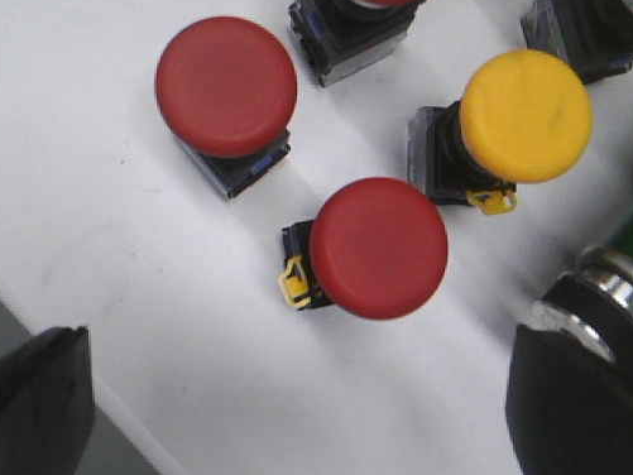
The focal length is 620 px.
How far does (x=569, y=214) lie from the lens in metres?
0.255

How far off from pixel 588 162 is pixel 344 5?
127mm

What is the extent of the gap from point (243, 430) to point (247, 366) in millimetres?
23

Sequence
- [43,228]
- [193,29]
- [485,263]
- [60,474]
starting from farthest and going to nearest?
[485,263], [43,228], [193,29], [60,474]

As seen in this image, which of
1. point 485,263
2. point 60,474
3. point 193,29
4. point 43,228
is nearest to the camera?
point 60,474

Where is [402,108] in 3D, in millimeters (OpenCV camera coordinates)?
(35, -52, 250)

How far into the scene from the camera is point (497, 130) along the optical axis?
176mm

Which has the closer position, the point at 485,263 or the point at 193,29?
the point at 193,29

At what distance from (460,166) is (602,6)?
0.073 meters

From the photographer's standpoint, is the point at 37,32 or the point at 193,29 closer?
the point at 193,29

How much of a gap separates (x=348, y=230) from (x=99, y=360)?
0.115 m

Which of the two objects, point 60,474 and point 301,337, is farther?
point 301,337

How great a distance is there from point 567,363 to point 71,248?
187 millimetres

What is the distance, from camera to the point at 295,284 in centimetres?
20.2

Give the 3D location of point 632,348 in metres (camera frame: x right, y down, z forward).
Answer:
(0.089, 0.031, 0.179)

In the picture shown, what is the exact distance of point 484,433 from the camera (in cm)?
24.3

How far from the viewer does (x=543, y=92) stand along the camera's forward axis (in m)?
0.179

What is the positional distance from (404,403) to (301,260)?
7.7 cm

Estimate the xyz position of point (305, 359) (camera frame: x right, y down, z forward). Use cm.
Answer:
(-0.4, 4.6, 23.6)

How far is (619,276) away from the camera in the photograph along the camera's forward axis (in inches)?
7.21

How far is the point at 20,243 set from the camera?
225 mm

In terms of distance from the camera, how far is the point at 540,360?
98 millimetres

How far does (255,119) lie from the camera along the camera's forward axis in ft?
0.541
